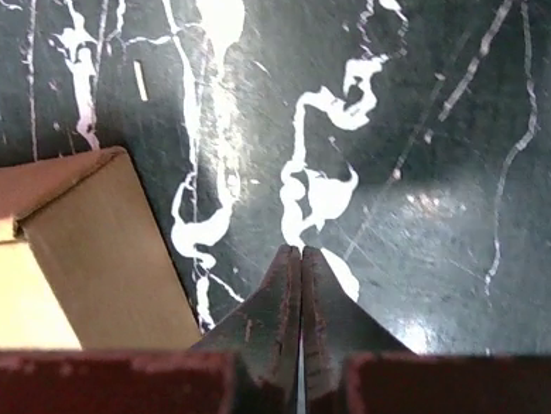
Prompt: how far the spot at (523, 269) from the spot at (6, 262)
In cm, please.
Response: Roughly 14.3 cm.

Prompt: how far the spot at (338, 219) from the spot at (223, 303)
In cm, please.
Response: Roughly 5.7 cm.

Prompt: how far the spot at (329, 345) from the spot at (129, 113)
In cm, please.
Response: Roughly 11.7 cm.

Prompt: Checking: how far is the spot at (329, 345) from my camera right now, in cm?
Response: It's roughly 8.2 cm from the lens.

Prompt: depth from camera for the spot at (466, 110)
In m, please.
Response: I'd estimate 0.146 m.

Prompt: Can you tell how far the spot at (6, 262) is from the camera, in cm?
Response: Close to 14.1 cm.

